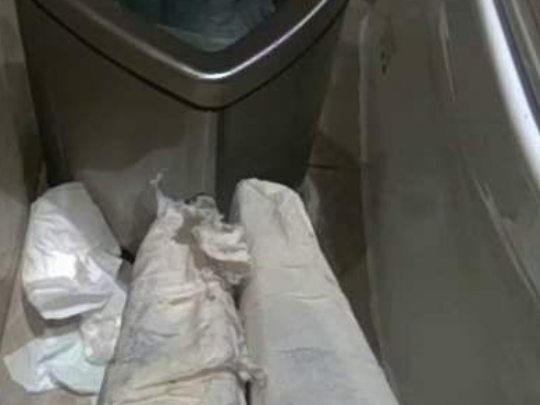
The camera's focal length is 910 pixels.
The point at (526, 237) sits four hundred thirty-nine millimetres from the camera.
Of the crumpled tissue near (73, 292) and the point at (199, 176), the one nearer the lens is the point at (199, 176).
The distance between the lens and the point at (331, 202) is nine hundred eleven millimetres.
